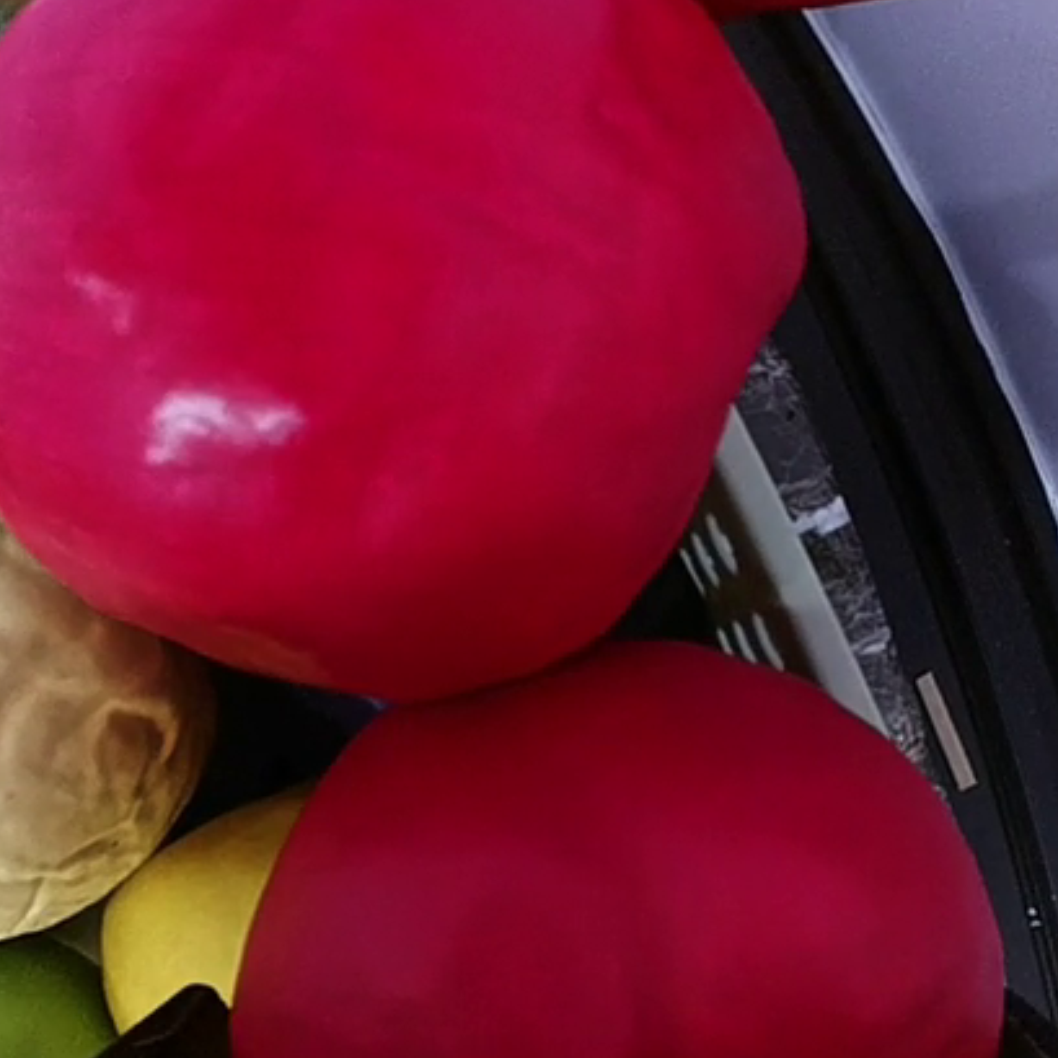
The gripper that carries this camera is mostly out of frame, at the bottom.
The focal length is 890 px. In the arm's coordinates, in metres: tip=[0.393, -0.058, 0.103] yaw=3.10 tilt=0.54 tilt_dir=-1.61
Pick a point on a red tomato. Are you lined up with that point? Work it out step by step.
Red tomato: pixel (611, 896)
Going straight down, the gripper lands at: (600, 1051)
Offset right in the picture ≈ 0.002 m
Offset up in the picture ≈ 0.027 m
Picture right, in the arm's axes = (cos(yaw), sin(yaw)) = (cos(3.10), sin(3.10)) = (-0.999, 0.042)
Picture up, in the arm's axes = (-sin(yaw), cos(yaw)) = (-0.042, -0.999)
Move = offset right · picture right + offset up · picture up = 0.002 · (-0.999, 0.042) + 0.027 · (-0.042, -0.999) = (-0.003, -0.027) m
Goal = tip + move = (0.393, -0.058) + (-0.003, -0.027) = (0.390, -0.085) m
Length of the move = √((-0.003)² + (-0.027)²) = 0.027 m
Lined up (within 0.02 m)? 0.027 ≥ 0.02, so no
